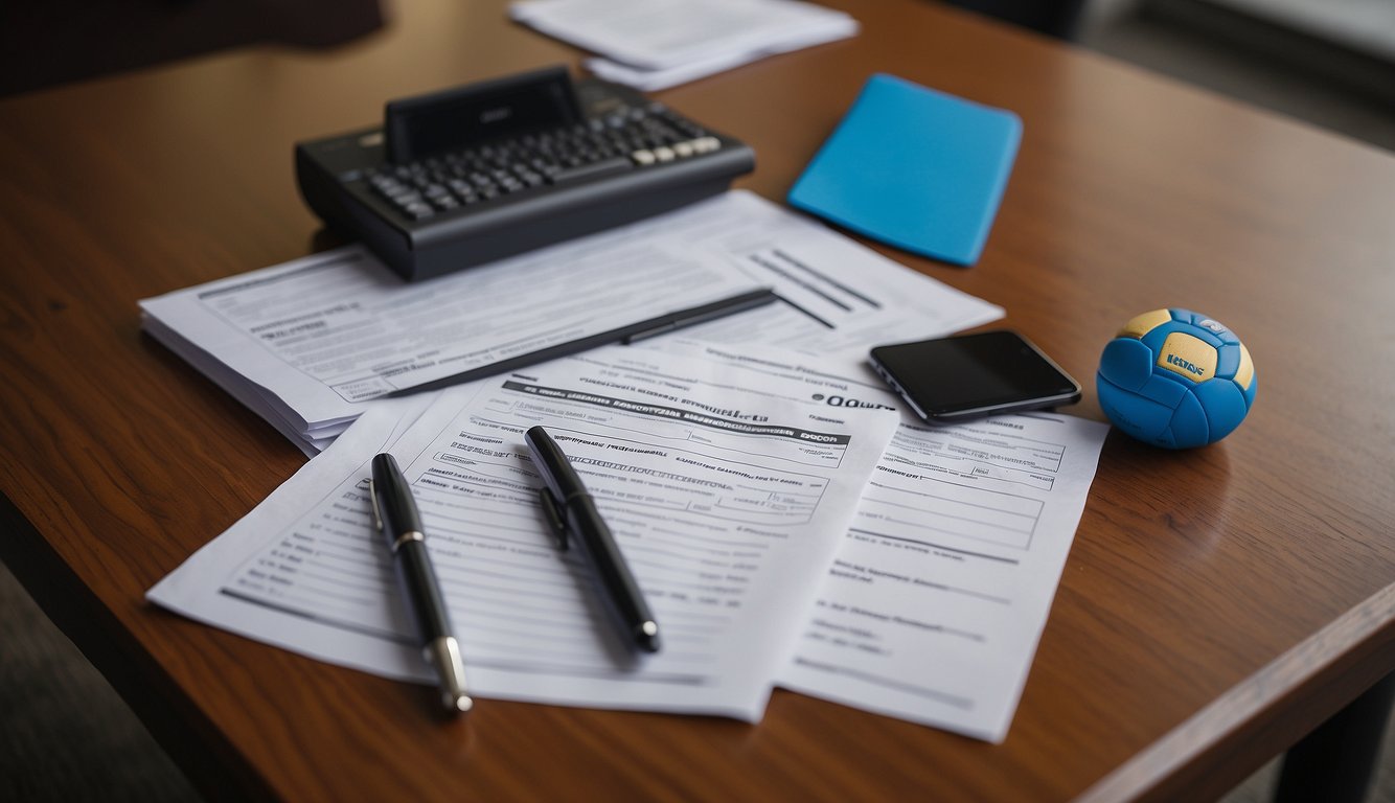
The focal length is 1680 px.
Prompt: I'd like the distance from the camera to the black smartphone at (974, 375). Report lengths in millimeters.
Response: 690

Prompt: Can I get the width of the blue folder at (913, 169) (millimeters)?
Response: 105

Prompt: Which thing is bigger actually, the black calculator at (509, 167) or the black pen at (604, 338)?
Response: black calculator

Prompt: closer to camera: the blue folder at (913, 169) or the black pen at (604, 338)?
Response: black pen

